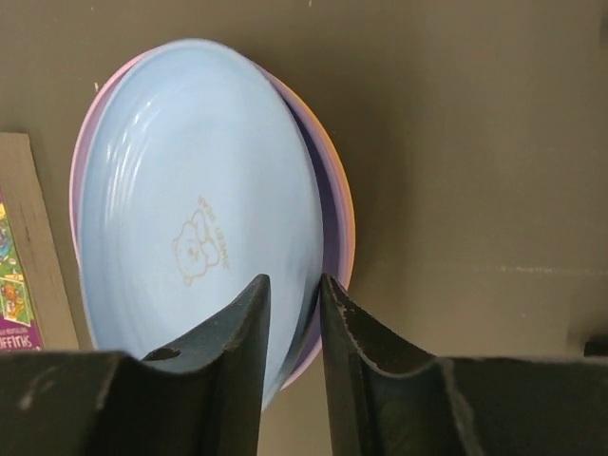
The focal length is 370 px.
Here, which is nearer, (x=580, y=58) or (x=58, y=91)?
(x=580, y=58)

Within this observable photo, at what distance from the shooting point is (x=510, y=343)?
7.67 inches

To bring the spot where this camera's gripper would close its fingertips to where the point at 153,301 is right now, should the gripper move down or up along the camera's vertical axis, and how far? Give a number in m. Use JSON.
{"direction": "down", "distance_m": 0.023}

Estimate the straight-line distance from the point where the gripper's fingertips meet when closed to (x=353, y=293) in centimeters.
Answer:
8.2

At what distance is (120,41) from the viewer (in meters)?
0.252

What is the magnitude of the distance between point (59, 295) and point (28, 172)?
104 millimetres

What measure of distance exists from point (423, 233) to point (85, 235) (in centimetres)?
20.0

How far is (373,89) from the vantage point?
19.9 centimetres

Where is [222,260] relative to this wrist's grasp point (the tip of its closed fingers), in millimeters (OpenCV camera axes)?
(-39, -4, 49)

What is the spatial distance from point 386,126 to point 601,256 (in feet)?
0.397

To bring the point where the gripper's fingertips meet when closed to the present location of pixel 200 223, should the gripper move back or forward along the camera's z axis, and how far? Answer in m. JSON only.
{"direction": "forward", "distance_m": 0.055}

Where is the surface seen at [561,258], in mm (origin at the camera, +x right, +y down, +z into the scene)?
(126, 14, 180)

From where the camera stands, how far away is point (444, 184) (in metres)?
0.194

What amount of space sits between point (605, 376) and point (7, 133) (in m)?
0.374

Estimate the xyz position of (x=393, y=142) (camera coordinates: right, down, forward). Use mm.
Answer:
(48, -47, 199)

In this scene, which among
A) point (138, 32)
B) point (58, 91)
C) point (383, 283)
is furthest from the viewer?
point (58, 91)

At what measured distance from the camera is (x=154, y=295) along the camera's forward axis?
224mm

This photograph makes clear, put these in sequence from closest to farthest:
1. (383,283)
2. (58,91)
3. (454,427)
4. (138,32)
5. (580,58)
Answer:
(454,427) → (580,58) → (383,283) → (138,32) → (58,91)

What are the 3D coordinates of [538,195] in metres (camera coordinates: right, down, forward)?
(0.114, -0.017, 0.179)

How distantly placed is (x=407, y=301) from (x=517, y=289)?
0.185ft

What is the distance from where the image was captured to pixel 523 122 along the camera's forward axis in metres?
0.176

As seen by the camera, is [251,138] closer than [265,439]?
Yes

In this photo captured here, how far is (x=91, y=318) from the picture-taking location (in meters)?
0.229

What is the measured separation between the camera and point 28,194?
0.974 feet

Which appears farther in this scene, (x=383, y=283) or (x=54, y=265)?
(x=54, y=265)

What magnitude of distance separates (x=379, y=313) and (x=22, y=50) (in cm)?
33.1

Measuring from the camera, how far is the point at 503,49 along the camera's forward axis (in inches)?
6.85
